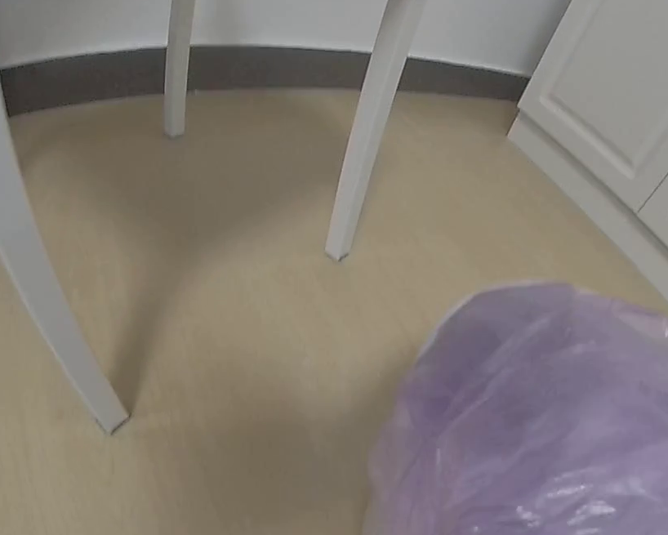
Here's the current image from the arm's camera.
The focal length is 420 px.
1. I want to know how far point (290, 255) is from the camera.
565 mm
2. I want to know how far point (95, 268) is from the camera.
500 mm
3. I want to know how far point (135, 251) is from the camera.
529 mm
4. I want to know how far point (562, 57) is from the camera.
781 mm
